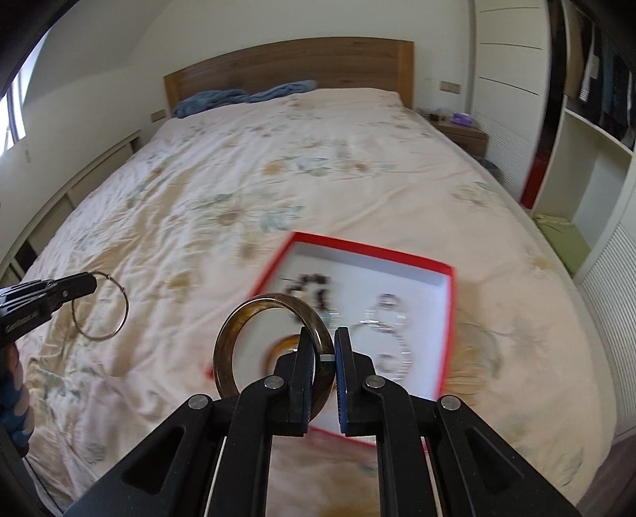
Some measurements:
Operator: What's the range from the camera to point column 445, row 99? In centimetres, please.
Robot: 138.4cm from the camera.
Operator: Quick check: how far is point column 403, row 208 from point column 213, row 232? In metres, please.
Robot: roughly 0.319m
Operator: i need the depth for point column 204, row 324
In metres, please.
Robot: Looks like 0.271m.
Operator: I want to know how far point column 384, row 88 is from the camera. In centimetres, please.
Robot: Maybe 132.7cm.
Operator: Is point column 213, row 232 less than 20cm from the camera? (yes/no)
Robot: No.
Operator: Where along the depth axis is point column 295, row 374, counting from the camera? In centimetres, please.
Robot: That's 8.5cm.
